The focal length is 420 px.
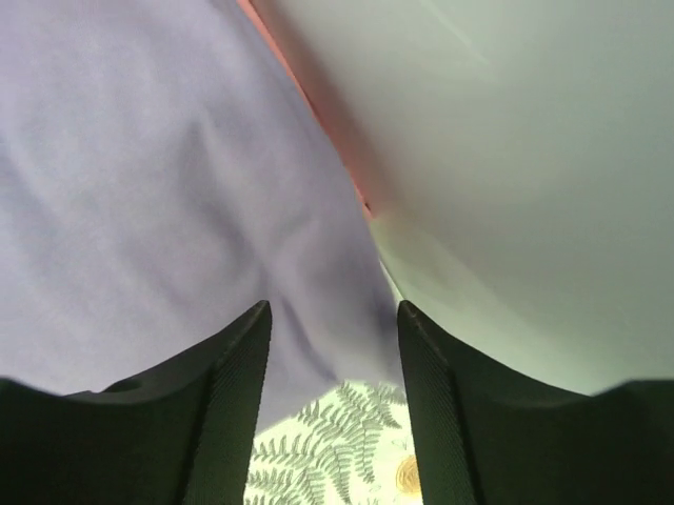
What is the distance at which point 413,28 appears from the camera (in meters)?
0.10

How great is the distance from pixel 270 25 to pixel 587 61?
12.8 cm

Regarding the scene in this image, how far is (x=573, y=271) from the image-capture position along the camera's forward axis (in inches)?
4.01

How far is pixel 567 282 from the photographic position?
106 millimetres

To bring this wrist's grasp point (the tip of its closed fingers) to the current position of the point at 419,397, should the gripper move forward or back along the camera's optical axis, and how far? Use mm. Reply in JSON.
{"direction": "back", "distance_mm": 40}

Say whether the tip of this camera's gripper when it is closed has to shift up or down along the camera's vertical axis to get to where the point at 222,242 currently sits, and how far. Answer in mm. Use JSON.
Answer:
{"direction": "up", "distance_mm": 25}

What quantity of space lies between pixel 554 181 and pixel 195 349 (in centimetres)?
9.1

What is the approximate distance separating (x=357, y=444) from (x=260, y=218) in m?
0.18

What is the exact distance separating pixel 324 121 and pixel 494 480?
0.482ft

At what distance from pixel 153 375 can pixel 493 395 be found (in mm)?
65

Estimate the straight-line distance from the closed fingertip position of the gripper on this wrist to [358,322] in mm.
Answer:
37

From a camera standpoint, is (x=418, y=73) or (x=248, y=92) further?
(x=248, y=92)

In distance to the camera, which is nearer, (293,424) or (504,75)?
(504,75)

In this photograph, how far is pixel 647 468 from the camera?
3.4 centimetres

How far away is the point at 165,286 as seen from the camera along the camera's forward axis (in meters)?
0.18

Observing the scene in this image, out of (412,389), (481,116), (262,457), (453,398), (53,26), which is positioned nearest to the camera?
(453,398)

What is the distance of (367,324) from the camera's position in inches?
7.22

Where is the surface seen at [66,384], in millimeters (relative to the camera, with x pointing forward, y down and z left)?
(176, 55, 116)

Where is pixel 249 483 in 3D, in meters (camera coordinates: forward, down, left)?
(0.263, 0.145, 0.057)

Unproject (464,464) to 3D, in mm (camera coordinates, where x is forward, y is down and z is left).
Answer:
(70, 35, -22)

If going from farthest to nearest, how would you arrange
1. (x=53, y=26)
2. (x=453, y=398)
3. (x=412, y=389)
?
1. (x=53, y=26)
2. (x=412, y=389)
3. (x=453, y=398)

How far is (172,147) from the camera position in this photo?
0.16 m

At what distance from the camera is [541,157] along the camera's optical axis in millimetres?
89

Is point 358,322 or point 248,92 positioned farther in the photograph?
point 358,322

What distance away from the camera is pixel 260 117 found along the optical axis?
164mm

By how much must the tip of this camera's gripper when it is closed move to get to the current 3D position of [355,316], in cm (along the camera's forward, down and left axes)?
(3.3, 0.7, -0.9)
